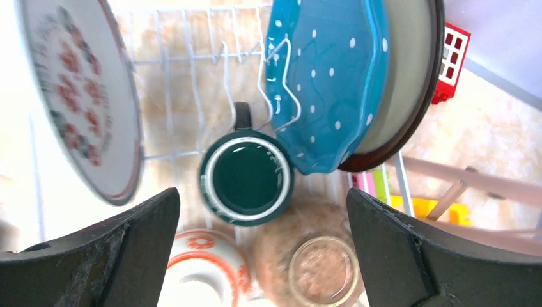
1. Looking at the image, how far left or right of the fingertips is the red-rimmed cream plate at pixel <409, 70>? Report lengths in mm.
102 millimeters right
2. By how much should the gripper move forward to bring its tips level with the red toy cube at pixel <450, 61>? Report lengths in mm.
245 millimeters
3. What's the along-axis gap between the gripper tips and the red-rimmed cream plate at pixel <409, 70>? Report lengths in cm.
9.0 centimeters
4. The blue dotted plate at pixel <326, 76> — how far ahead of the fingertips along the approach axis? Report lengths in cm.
12.4 centimeters
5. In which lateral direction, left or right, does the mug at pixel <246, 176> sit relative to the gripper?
left
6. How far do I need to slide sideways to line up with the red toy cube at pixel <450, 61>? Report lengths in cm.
24.1 centimeters right
